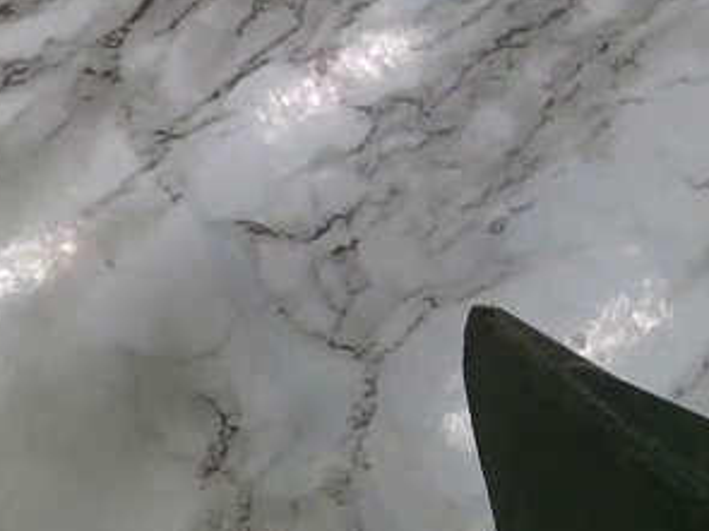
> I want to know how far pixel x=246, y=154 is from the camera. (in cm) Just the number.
22.0
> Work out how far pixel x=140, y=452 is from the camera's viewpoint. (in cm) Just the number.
21.5
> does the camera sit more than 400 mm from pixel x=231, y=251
no
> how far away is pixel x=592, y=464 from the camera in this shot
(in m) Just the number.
0.102
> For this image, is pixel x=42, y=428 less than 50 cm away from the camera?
yes
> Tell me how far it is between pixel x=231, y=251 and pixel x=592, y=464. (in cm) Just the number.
13.1
